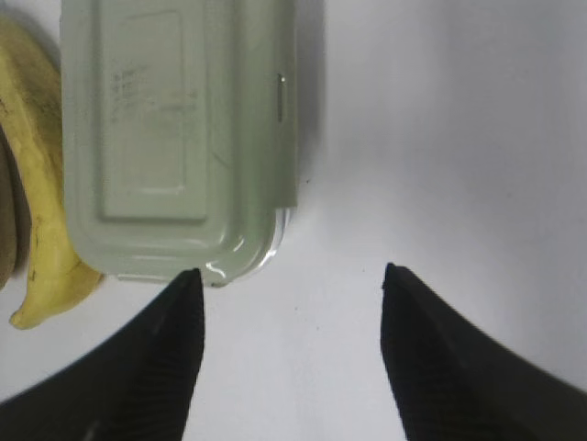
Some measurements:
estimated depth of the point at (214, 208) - 18.5 centimetres
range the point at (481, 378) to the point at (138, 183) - 16.3 centimetres
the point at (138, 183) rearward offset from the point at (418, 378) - 10.6 centimetres
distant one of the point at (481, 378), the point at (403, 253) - the point at (403, 253)
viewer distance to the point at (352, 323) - 22.7 centimetres
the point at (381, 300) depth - 22.1 centimetres
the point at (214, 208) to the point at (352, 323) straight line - 9.5 centimetres
